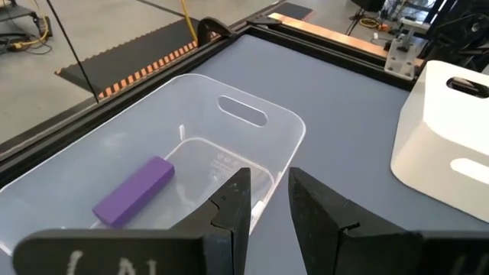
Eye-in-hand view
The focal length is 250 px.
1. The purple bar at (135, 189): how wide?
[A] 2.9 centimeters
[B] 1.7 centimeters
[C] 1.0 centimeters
[A] 2.9 centimeters
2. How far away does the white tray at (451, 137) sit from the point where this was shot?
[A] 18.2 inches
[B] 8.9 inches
[B] 8.9 inches
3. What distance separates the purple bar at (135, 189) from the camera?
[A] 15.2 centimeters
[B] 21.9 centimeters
[B] 21.9 centimeters
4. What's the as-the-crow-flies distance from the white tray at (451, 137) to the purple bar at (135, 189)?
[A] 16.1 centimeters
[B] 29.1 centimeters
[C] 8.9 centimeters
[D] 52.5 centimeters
[B] 29.1 centimeters
